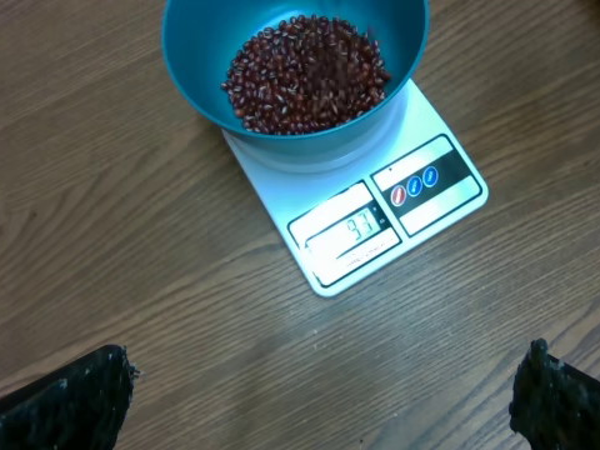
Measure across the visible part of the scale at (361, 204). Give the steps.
True size ≈ 15.2 cm
Edge pixels: (272, 218), (442, 119)
Size in pixels = √((442 − 272)² + (218 − 119)²) = 197 px
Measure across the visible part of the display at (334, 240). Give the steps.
True size ≈ 5.2 cm
Edge pixels: (313, 253), (374, 218)
Size in pixels = √((374 − 313)² + (253 − 218)²) = 70 px
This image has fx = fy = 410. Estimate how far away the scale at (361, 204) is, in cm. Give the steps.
Distance from the camera = focal length × true size / size in pixels = 410 × 15.2 / 197 = 31.6 cm
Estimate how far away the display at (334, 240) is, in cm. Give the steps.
Distance from the camera = focal length × true size / size in pixels = 410 × 5.2 / 70 = 30.5 cm
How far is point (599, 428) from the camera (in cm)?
6.8
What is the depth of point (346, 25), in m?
0.318
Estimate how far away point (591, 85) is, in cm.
34.0
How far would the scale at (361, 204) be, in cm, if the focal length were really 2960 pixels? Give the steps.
Distance from the camera = focal length × true size / size in pixels = 2960 × 15.2 / 197 = 228.4 cm
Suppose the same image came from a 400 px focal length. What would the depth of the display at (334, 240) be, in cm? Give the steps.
Distance from the camera = focal length × true size / size in pixels = 400 × 5.2 / 70 = 29.7 cm
